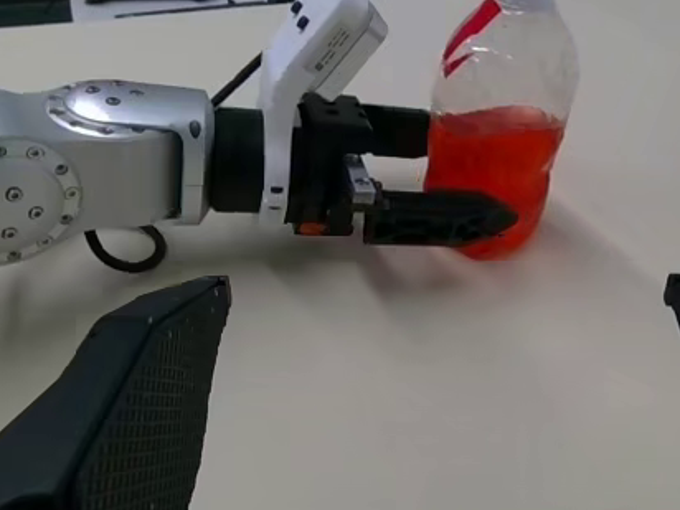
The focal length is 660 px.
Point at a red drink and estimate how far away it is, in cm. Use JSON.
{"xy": [497, 152], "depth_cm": 30.6}
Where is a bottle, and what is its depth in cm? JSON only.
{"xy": [509, 78], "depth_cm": 28.6}
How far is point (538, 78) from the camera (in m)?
0.29
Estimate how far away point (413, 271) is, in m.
0.35
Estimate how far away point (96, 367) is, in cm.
6.8
